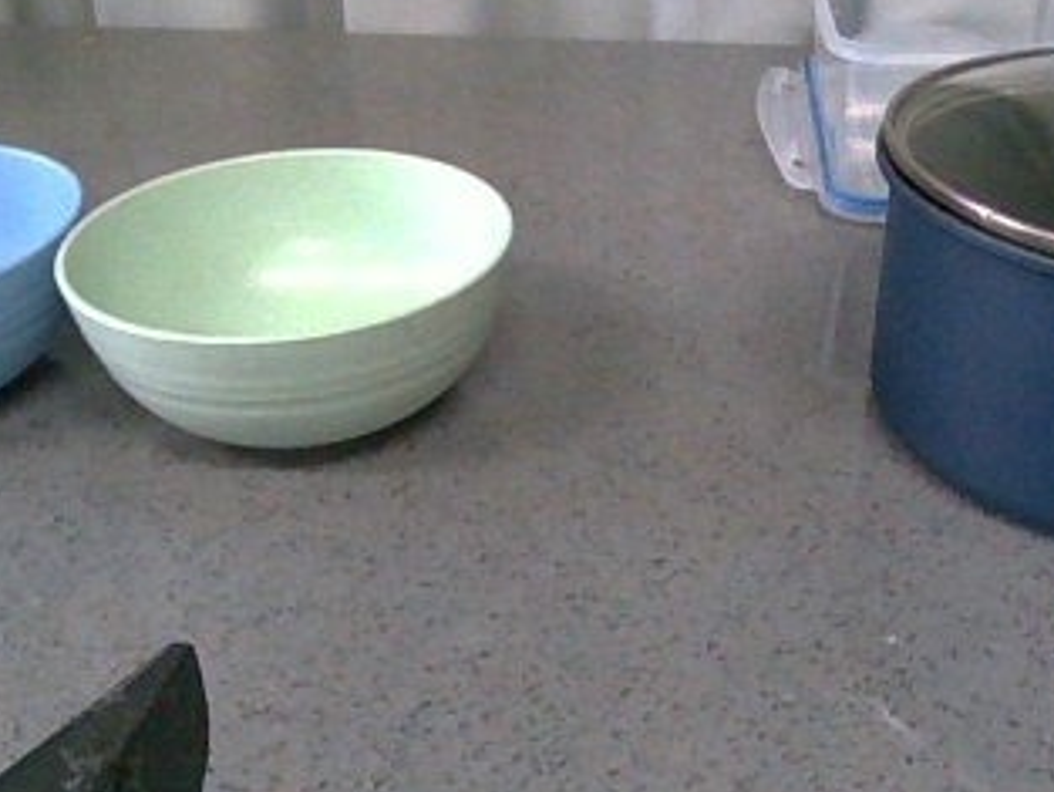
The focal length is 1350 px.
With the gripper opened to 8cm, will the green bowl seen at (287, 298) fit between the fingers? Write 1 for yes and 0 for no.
0
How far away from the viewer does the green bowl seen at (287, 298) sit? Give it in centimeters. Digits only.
46.0
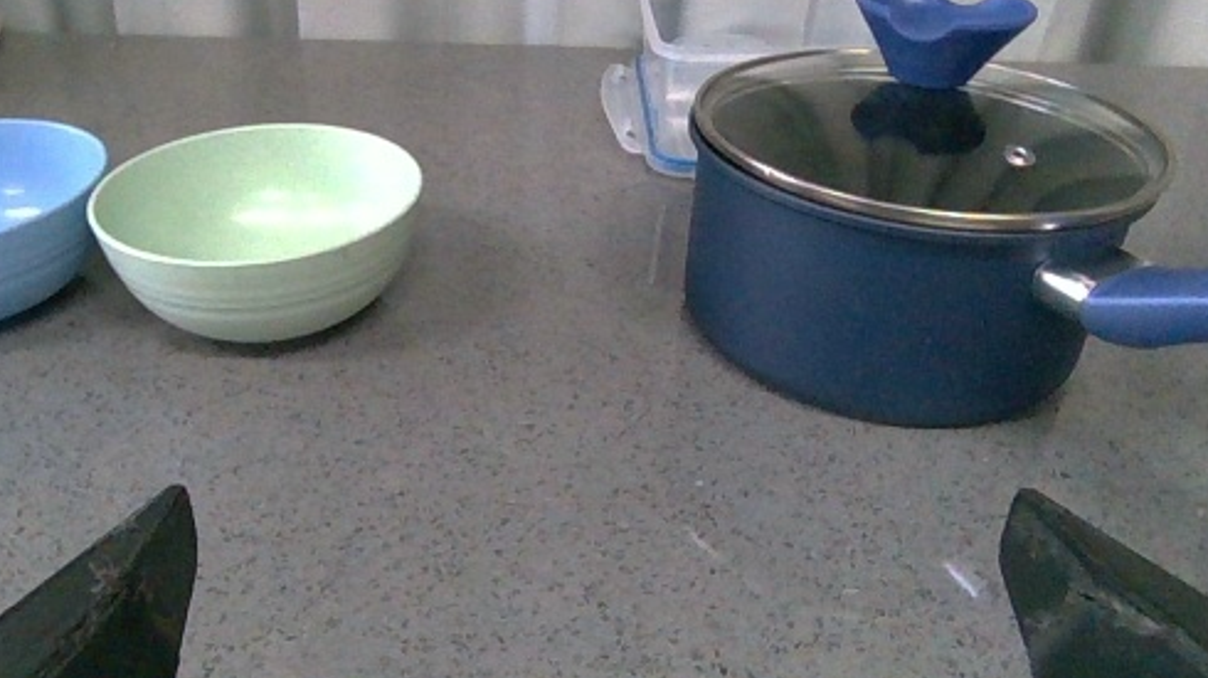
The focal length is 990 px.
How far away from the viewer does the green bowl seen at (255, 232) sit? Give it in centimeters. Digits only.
45.9
